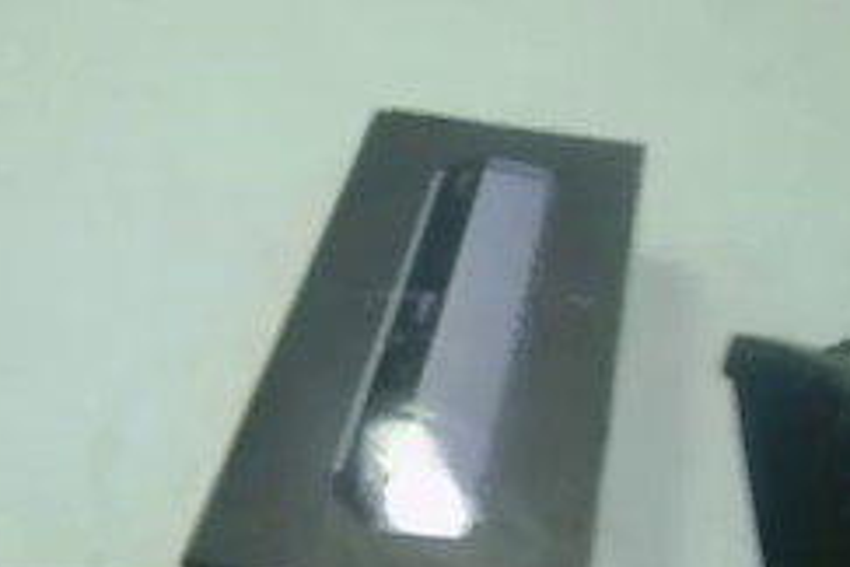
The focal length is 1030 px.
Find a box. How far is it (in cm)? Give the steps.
Pixel: (418, 449)
Opposite edges: (259, 383), (606, 429)
Size in the image = sqrt((606 - 259)^2 + (429 - 383)^2) = 350 px
True size ≈ 5.3 cm
Depth = focal length * true size / size in the image = 1030 * 5.3 / 350 = 15.6 cm
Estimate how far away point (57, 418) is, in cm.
19.1
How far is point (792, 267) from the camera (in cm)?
21.6
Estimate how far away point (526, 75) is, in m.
0.261
